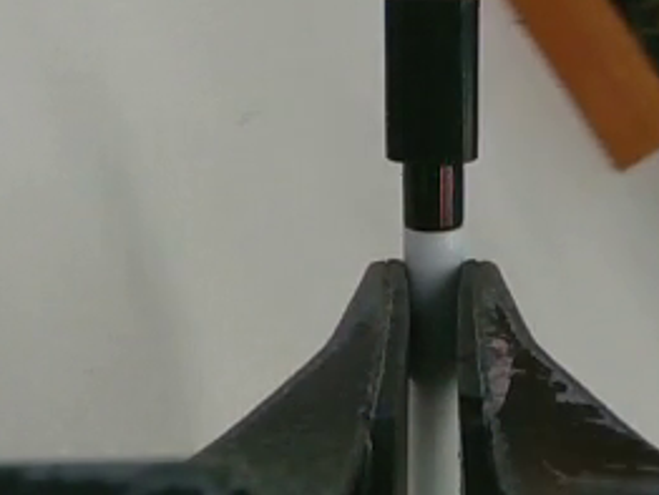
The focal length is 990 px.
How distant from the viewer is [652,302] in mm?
469

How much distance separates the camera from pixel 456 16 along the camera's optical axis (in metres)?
0.130

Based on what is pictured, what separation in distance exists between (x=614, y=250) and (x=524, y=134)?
0.236ft

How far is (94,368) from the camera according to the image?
0.316 m

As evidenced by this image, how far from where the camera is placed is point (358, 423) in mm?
89

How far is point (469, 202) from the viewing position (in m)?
0.430

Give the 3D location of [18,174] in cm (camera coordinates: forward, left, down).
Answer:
(32.8, 9.9, -2.4)

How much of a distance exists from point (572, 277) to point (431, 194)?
1.069 ft

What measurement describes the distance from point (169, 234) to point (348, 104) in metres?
0.108

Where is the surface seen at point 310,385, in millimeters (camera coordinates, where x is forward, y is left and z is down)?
(99, 2, 13)

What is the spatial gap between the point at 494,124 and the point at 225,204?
6.13 inches

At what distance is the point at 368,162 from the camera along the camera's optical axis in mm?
409

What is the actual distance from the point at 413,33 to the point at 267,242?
23.9cm

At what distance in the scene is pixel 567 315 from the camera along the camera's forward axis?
1.425 feet

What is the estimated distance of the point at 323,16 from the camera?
0.429m

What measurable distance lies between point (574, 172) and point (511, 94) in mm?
50

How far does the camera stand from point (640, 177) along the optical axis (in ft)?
1.655

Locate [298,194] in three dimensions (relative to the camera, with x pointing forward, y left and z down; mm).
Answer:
(383, 11, -21)
